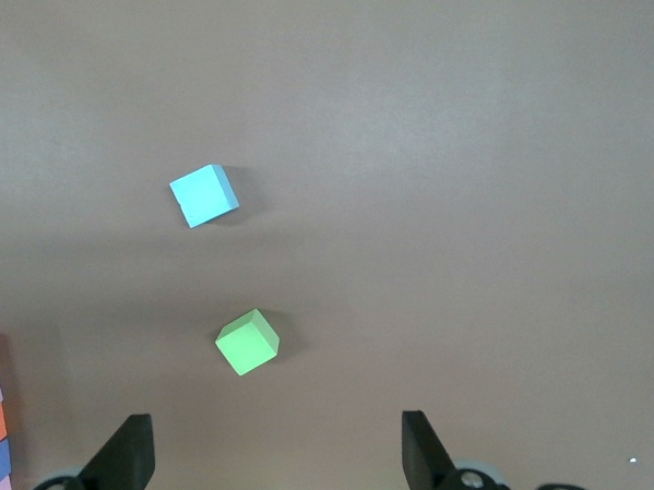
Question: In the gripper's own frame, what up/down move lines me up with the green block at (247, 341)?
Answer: 8.8 cm down

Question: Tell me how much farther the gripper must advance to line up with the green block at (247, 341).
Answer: Roughly 39.0 cm

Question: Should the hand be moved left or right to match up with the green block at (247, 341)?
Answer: Left

